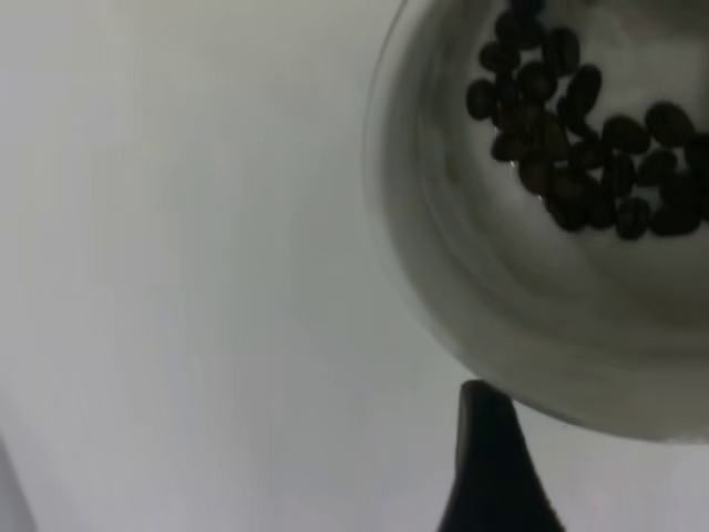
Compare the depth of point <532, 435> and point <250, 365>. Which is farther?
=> point <250, 365>
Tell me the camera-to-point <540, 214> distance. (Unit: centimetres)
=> 19.8
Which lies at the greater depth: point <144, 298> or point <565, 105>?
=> point <144, 298>
